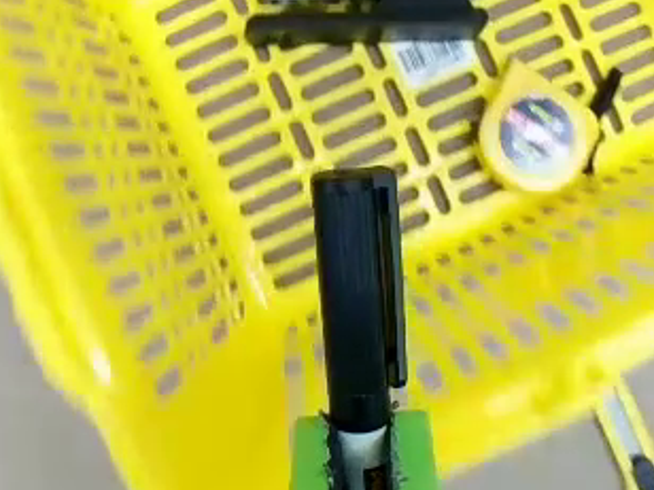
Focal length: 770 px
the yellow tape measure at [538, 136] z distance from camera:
38 cm.
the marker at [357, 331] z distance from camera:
13 cm.
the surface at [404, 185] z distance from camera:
40 cm.
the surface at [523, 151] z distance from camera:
38 cm.
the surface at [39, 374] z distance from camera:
40 cm.
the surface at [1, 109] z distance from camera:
21 cm.
